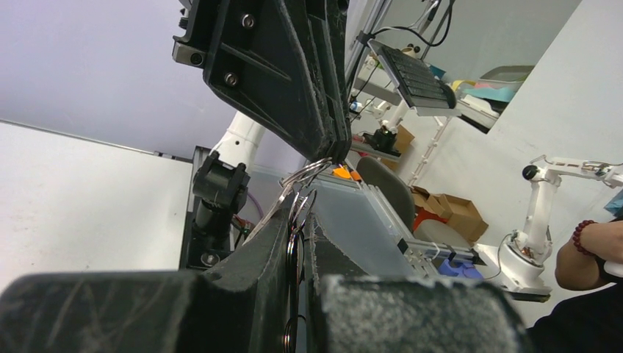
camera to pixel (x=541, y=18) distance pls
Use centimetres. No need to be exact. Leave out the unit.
237
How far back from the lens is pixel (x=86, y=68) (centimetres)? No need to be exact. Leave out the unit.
66
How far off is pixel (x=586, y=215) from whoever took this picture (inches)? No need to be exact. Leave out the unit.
69
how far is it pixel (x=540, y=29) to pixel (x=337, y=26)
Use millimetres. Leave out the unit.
2989
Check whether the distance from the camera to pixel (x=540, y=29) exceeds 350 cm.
nope
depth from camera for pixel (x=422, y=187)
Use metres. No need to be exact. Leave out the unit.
2.77
